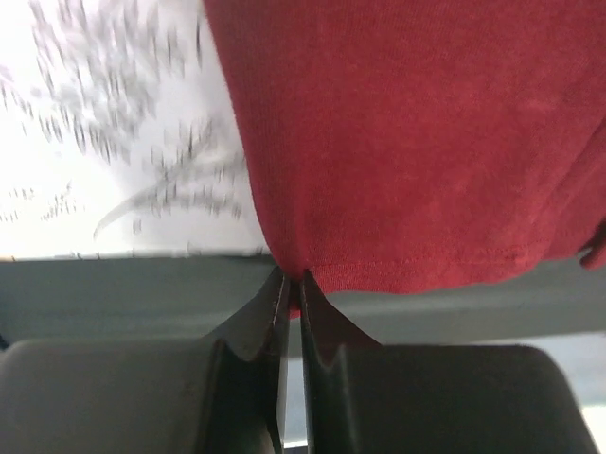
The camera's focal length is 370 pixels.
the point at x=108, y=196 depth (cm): 11.0
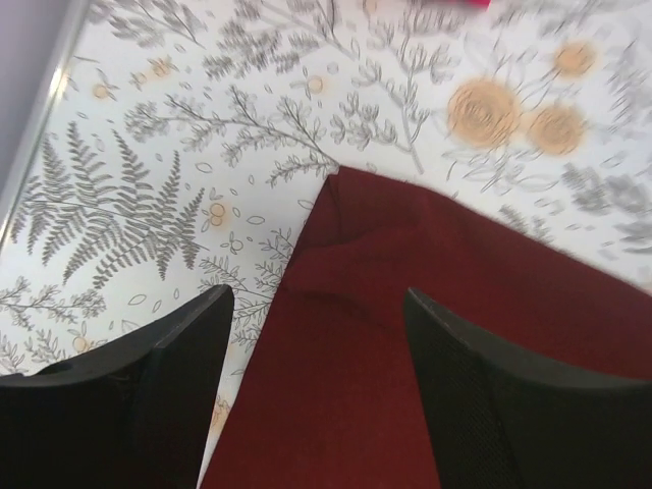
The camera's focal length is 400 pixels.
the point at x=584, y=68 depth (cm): 21.6
